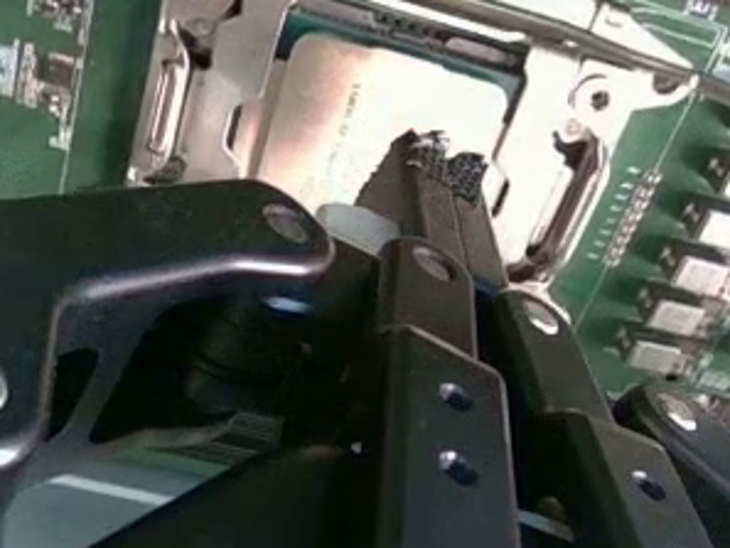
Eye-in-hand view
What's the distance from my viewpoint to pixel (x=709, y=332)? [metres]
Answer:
That's 0.205 metres.
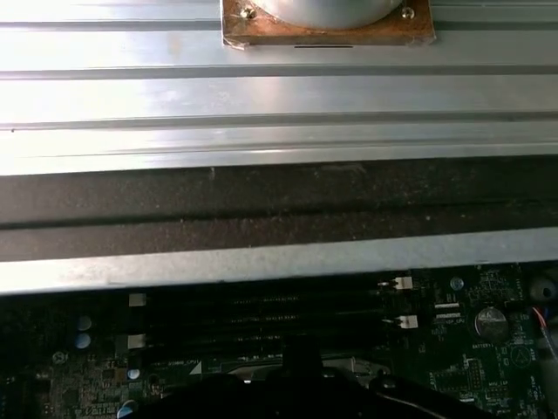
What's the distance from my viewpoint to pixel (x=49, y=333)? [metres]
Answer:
That's 0.186 metres.
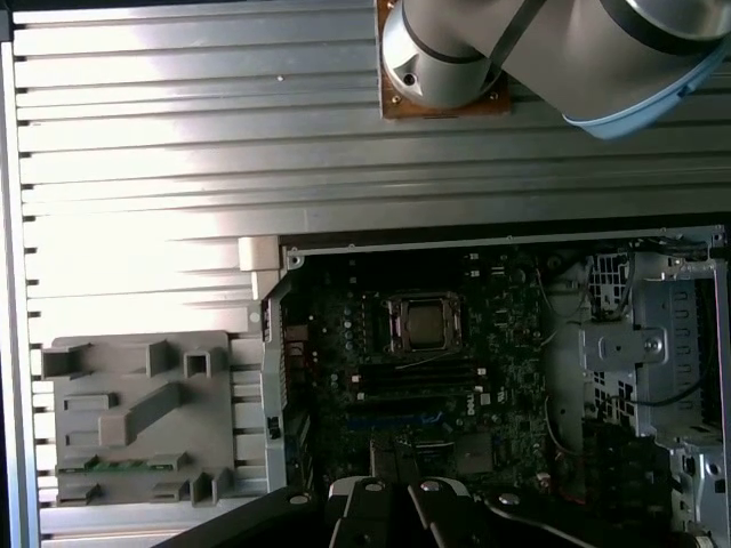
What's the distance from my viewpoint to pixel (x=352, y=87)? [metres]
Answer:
That's 0.565 metres.
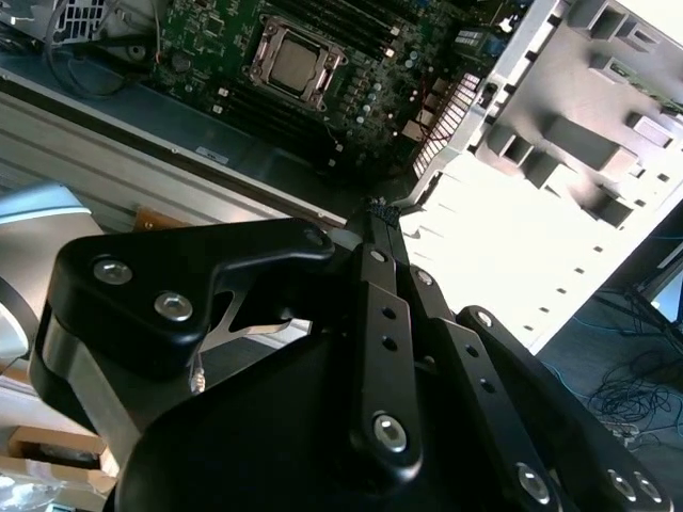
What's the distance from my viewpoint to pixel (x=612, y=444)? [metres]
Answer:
That's 0.087 metres.
